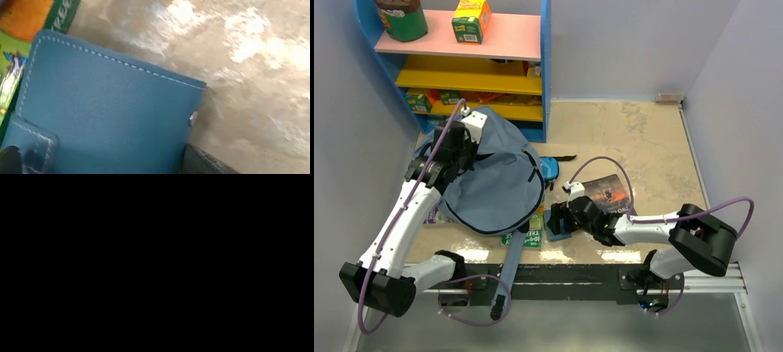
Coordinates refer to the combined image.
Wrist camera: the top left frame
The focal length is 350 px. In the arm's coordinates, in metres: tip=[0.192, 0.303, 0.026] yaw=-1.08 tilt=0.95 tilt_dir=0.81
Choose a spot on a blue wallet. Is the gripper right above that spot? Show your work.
Blue wallet: at (106, 161)
Where the gripper would land: (101, 154)
Gap right in the picture ≈ 0.008 m
Gap up in the picture ≈ -0.001 m
Picture right, in the arm's axes = (cos(yaw), sin(yaw)) = (cos(-1.08), sin(-1.08)) = (0.471, -0.882)
Picture up, in the arm's axes = (-sin(yaw), cos(yaw)) = (0.882, 0.471)
Move = gap right · picture right + gap up · picture up = 0.008 · (0.471, -0.882) + (-0.001) · (0.882, 0.471) = (0.003, -0.008) m
New position = tip + move = (0.192, 0.303) + (0.003, -0.008) = (0.195, 0.295) m
Distance to move = √(0.003² + (-0.008)²) = 0.009 m
Lined up (within 0.02 m)? 0.009 < 0.02, so yes
